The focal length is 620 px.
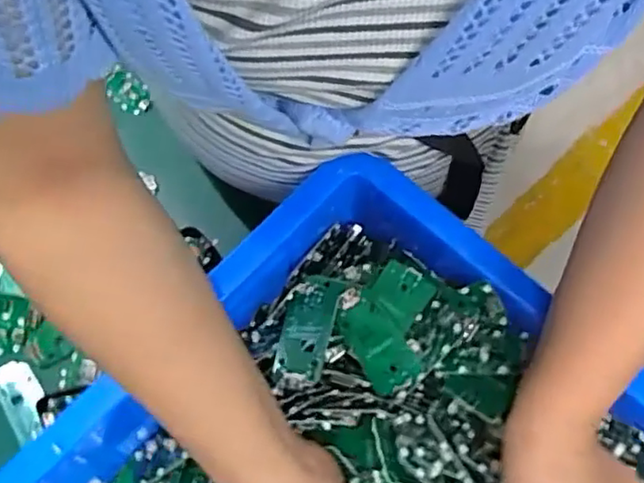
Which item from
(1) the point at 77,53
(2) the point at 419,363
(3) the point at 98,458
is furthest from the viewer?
(3) the point at 98,458

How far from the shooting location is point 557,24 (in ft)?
0.71

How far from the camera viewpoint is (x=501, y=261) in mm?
383

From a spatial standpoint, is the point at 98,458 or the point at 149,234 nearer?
the point at 149,234

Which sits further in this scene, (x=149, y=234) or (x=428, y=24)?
(x=149, y=234)

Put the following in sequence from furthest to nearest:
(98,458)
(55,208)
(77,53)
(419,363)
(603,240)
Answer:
(98,458) > (419,363) > (603,240) > (55,208) > (77,53)

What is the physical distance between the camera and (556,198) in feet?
4.70

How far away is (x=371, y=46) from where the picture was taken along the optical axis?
9.22 inches

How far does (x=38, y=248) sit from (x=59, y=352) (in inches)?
10.84

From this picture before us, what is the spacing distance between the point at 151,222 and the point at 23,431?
0.28m

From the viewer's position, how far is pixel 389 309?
0.38 meters

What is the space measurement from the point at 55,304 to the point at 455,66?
19.1 cm

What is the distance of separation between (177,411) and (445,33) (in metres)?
0.20

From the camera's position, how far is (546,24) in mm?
216

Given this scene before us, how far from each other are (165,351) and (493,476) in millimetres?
192

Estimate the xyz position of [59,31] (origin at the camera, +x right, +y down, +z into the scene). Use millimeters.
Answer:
(-92, -74, 210)

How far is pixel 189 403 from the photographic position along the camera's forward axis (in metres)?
0.29

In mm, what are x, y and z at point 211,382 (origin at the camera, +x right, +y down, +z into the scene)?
(-52, 66, 296)

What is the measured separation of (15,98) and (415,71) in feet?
0.49

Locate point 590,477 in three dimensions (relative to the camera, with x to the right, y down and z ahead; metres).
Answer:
(0.130, 0.114, 0.317)

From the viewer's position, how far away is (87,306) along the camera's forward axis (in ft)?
0.87

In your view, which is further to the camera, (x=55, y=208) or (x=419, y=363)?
(x=419, y=363)

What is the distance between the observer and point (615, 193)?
1.027 feet
